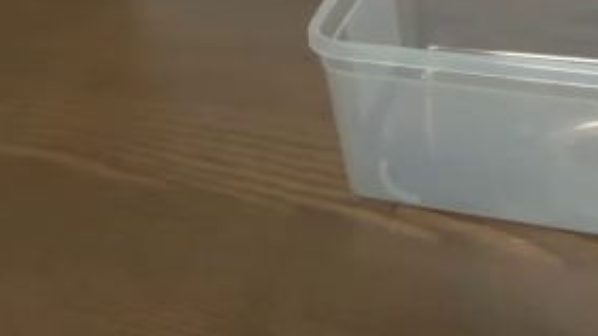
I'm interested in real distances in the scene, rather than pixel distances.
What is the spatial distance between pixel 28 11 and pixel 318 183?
363mm

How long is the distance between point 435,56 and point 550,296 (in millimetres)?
118

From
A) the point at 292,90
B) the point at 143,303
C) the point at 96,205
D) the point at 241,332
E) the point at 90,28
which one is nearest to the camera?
the point at 241,332

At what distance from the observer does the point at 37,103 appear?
487mm

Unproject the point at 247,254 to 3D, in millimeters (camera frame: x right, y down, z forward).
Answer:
(-24, 42, 347)

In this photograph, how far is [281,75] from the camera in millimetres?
475

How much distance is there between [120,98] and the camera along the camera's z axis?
47.9cm

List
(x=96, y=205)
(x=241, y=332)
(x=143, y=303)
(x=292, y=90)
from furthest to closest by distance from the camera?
(x=292, y=90) > (x=96, y=205) > (x=143, y=303) > (x=241, y=332)

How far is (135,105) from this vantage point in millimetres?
469

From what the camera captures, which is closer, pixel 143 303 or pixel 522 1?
pixel 143 303

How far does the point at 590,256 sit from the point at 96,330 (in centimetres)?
22.9

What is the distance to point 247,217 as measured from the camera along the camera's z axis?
36.9 centimetres

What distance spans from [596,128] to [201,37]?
0.336 meters

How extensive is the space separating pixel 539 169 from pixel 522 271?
0.048 m

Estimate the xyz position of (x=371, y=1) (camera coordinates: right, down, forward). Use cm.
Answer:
(4.0, -9.1, 37.3)

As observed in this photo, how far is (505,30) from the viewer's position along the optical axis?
16.99 inches

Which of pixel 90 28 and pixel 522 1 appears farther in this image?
pixel 90 28

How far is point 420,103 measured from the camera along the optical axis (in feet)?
0.992

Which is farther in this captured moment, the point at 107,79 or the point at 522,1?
the point at 107,79

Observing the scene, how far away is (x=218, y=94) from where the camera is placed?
0.468m

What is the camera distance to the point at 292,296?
322 millimetres

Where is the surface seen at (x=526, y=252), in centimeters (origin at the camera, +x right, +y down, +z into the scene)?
(10.9, 4.0, 32.1)
